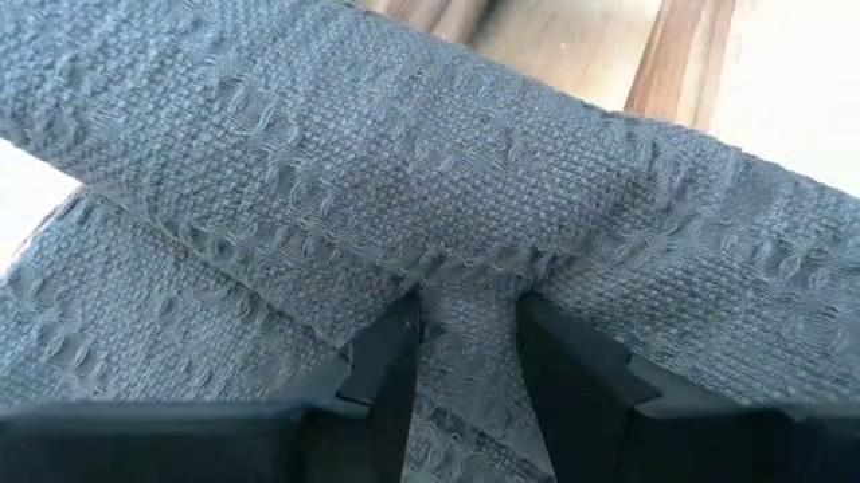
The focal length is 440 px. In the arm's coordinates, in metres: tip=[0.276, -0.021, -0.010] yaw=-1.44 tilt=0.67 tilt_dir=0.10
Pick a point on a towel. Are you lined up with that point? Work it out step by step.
Towel: pixel (470, 322)
Going straight down, the gripper lands at: (473, 321)
Gap right in the picture ≈ -0.002 m
Gap up in the picture ≈ -0.001 m
Picture right, in the arm's axes = (cos(yaw), sin(yaw)) = (cos(-1.44), sin(-1.44)) = (0.130, -0.991)
Picture up, in the arm's axes = (-sin(yaw), cos(yaw)) = (0.991, 0.130)
Move = gap right · picture right + gap up · picture up = -0.002 · (0.130, -0.991) + (-0.001) · (0.991, 0.130) = (-0.001, 0.002) m
Goal = tip + move = (0.276, -0.021) + (-0.001, 0.002) = (0.275, -0.019) m
Distance to move = √((-0.001)² + 0.002²) = 0.002 m
Lined up (within 0.02 m)? 0.002 < 0.02, so yes
